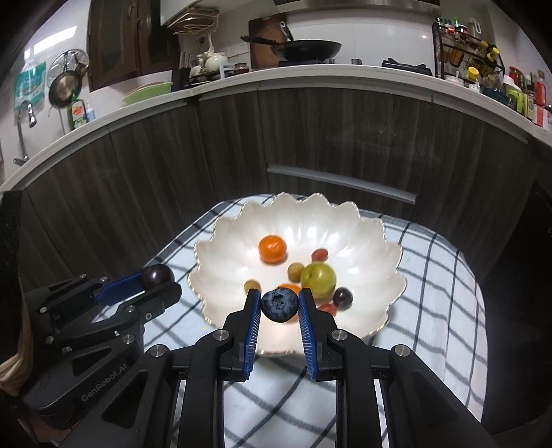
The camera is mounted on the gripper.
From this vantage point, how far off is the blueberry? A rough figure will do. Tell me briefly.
It's roughly 11 cm from the lens.
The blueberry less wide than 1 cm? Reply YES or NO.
NO
